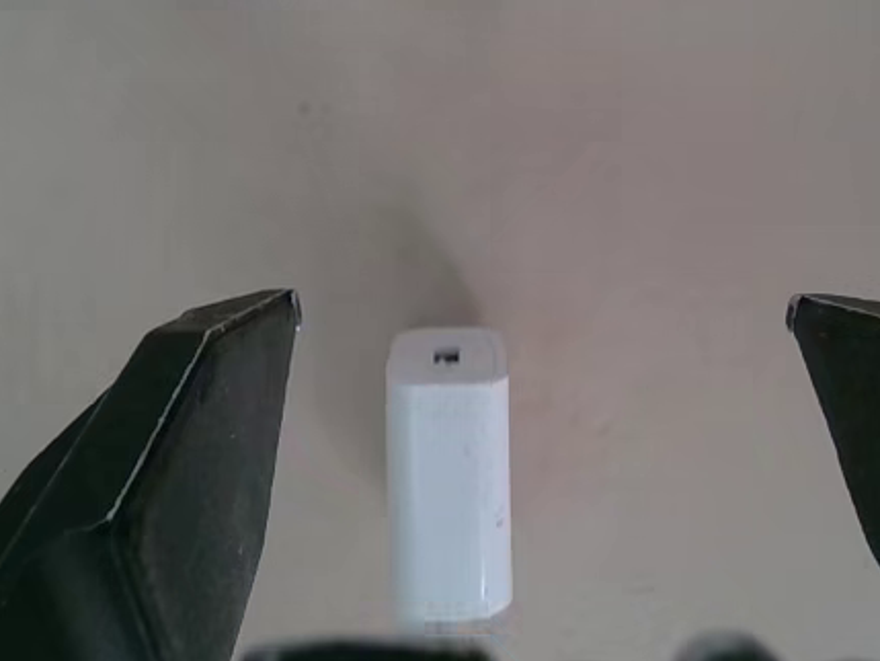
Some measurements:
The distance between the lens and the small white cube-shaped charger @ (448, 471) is 12.9 cm.
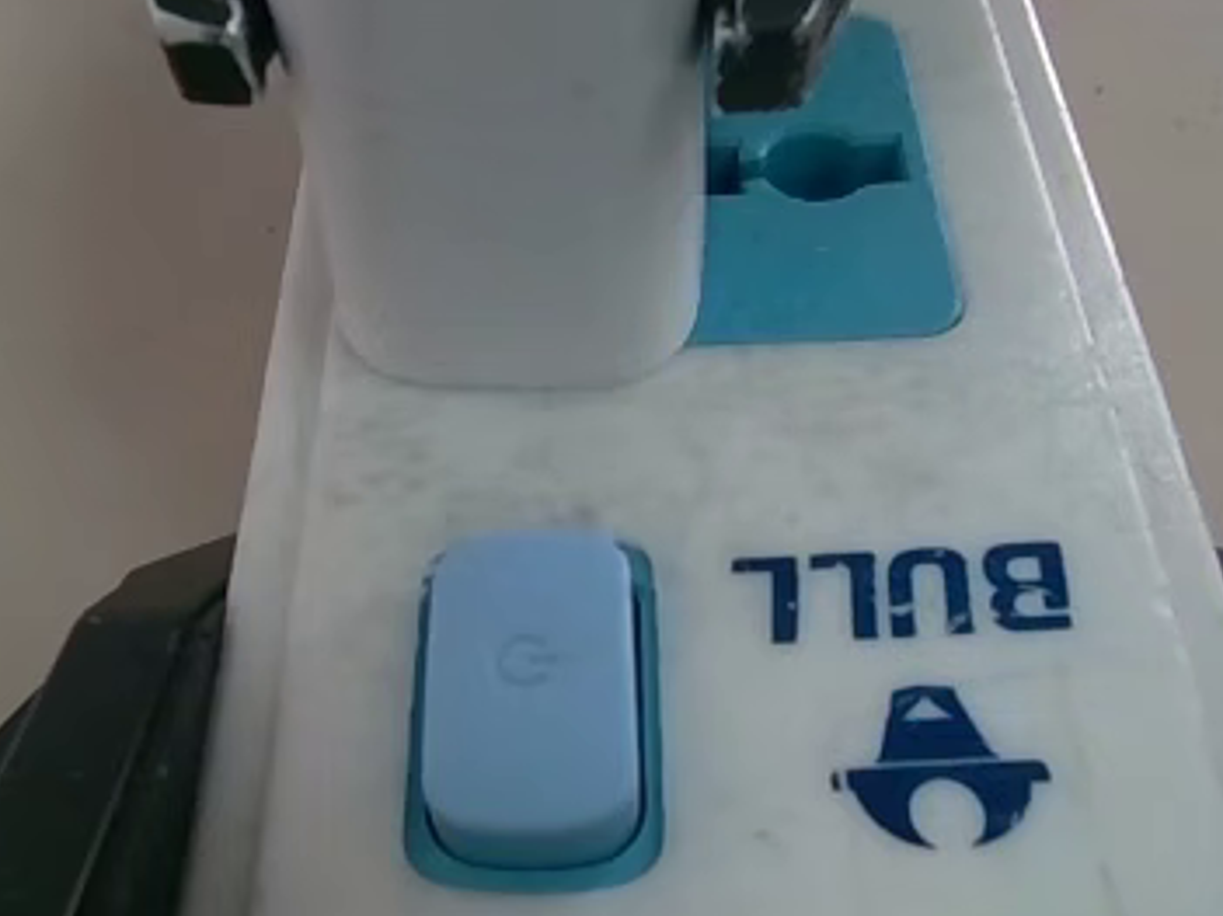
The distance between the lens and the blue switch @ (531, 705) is 7.2 cm.
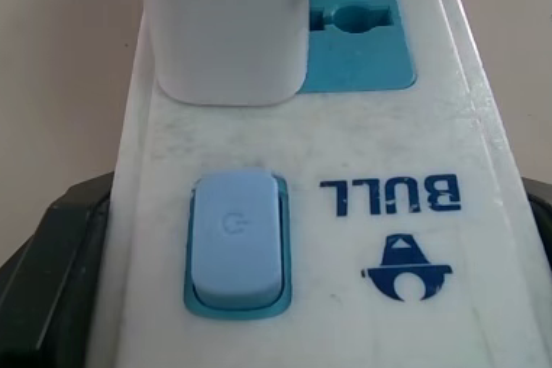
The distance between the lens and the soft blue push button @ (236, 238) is 7.3 cm.
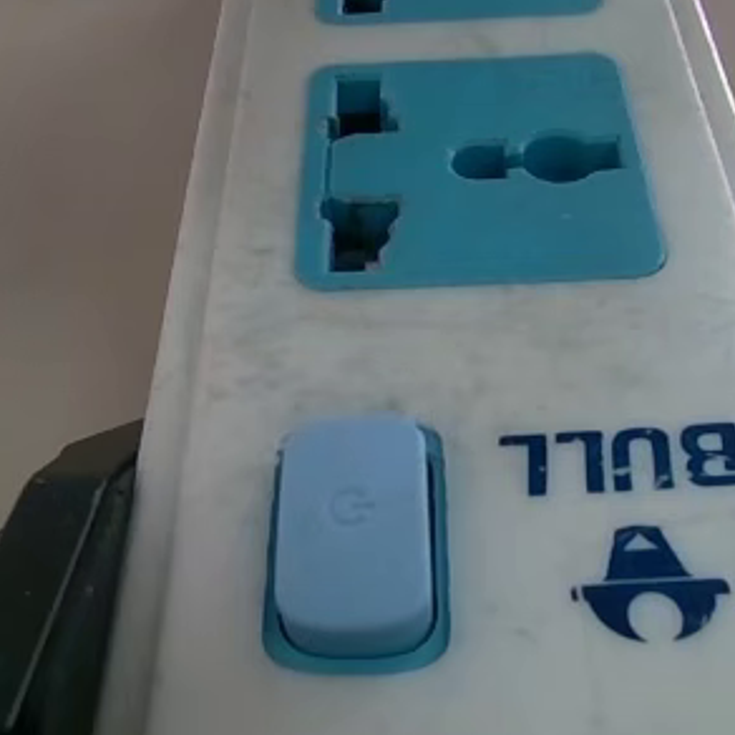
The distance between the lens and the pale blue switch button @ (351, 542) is 6.9 cm.
